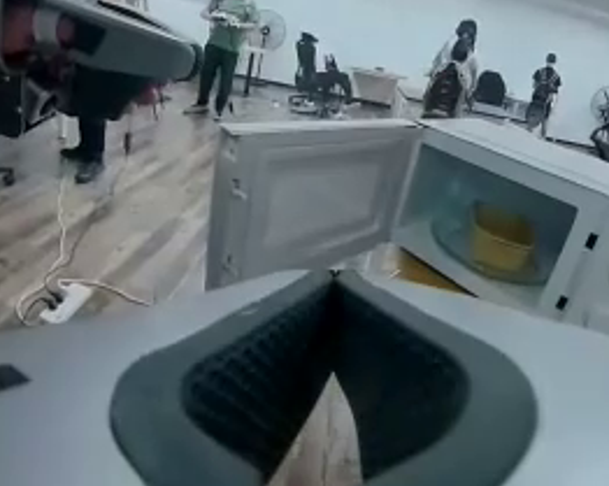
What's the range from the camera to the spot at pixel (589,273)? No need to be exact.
41 centimeters
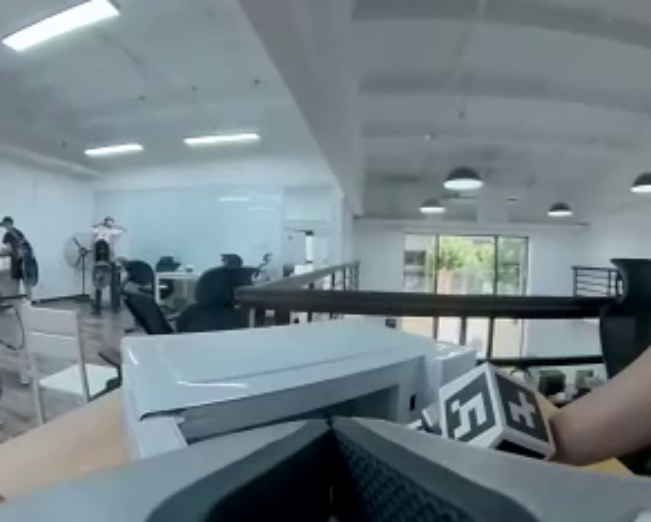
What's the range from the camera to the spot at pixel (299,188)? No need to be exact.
519 centimeters
